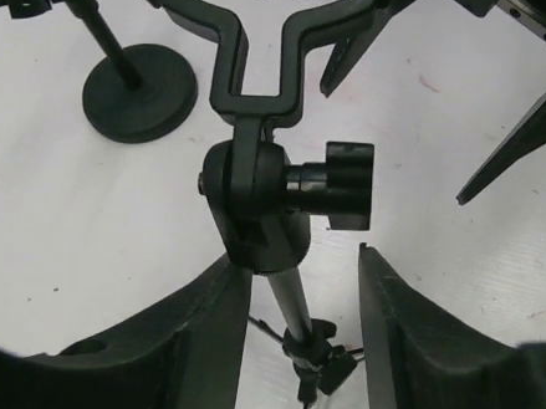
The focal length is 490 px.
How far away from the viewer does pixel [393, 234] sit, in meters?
0.417 m

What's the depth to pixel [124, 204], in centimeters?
46.5 cm

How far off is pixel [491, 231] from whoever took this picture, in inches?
15.9 in

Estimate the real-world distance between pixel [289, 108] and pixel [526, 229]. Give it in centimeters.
35.0 cm

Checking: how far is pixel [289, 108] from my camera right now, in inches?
5.1 in

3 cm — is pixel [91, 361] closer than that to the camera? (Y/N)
N

